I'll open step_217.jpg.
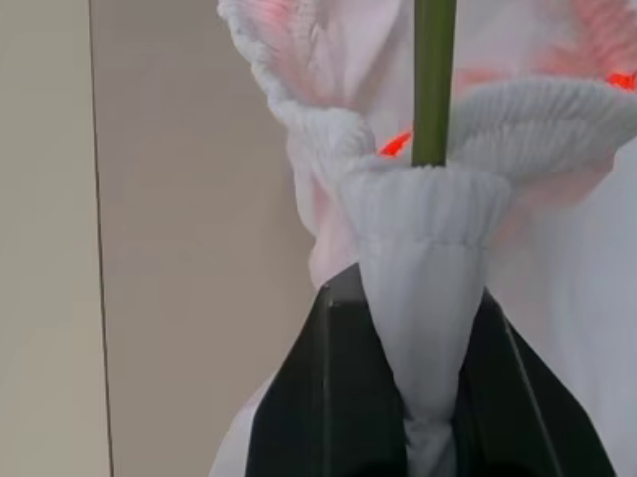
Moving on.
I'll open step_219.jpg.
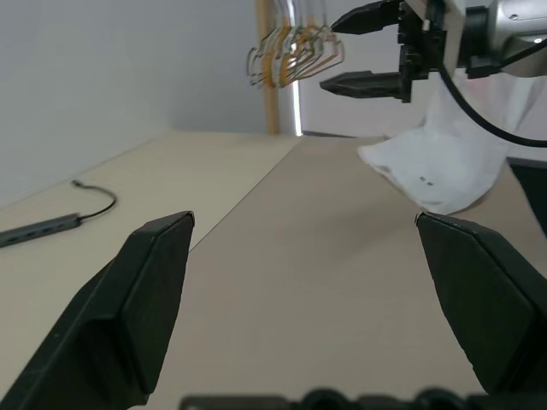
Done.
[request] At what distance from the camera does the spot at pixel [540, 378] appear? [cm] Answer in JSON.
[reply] {"answer_cm": 6.1}
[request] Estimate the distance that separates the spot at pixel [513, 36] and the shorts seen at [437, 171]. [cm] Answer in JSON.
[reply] {"answer_cm": 30.3}
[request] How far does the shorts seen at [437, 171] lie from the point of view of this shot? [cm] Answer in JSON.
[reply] {"answer_cm": 53.7}
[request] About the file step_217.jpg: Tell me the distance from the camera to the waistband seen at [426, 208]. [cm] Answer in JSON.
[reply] {"answer_cm": 6.1}
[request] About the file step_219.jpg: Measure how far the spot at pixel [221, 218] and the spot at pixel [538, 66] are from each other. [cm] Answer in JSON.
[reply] {"answer_cm": 37.4}
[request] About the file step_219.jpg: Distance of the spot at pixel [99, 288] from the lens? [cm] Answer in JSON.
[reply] {"answer_cm": 6.4}
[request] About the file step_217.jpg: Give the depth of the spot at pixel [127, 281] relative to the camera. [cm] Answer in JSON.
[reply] {"answer_cm": 30.7}
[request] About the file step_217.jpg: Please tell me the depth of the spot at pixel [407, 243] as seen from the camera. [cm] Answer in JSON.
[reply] {"answer_cm": 6.2}
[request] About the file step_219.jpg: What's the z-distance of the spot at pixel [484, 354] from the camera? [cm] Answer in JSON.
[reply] {"answer_cm": 7.3}
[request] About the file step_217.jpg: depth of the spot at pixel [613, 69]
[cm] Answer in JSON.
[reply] {"answer_cm": 9.5}
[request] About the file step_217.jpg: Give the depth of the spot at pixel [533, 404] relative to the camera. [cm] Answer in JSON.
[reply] {"answer_cm": 6.1}
